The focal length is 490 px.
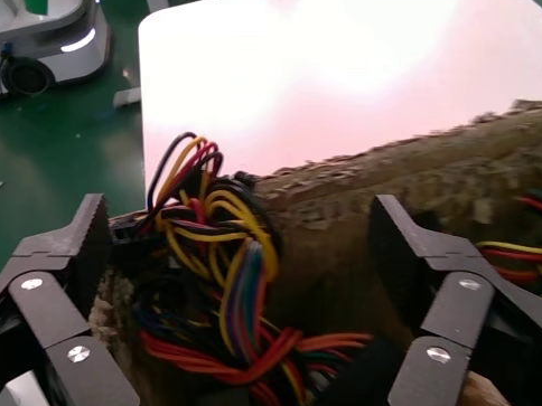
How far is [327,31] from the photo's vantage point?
0.755m

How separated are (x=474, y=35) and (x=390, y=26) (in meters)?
0.114

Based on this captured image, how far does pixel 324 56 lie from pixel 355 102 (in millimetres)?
111

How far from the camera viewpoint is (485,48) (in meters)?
0.697

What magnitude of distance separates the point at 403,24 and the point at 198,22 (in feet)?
1.084

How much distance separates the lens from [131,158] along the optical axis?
66.43 inches

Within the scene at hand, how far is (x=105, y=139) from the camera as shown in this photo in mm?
1777

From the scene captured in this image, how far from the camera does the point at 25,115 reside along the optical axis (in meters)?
1.978

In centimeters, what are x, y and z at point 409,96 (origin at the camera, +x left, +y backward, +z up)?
(-17.4, -64.8, 13.7)

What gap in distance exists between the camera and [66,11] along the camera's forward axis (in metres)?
1.727

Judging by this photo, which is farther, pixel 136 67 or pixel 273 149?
pixel 136 67

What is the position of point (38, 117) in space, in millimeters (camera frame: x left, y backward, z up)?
(984, -1950, 360)

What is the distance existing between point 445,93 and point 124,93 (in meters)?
1.514

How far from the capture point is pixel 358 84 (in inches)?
26.46

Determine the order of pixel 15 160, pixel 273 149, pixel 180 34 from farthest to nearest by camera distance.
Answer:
pixel 15 160 → pixel 180 34 → pixel 273 149

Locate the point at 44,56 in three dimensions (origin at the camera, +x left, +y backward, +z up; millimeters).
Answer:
(912, -1847, 591)

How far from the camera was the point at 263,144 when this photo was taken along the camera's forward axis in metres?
0.618

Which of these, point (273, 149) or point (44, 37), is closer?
point (273, 149)

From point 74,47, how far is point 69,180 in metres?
0.570

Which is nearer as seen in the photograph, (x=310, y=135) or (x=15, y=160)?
(x=310, y=135)

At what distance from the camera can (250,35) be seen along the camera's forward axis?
0.776 m

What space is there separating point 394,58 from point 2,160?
1.660 meters

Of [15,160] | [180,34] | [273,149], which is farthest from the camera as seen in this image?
[15,160]
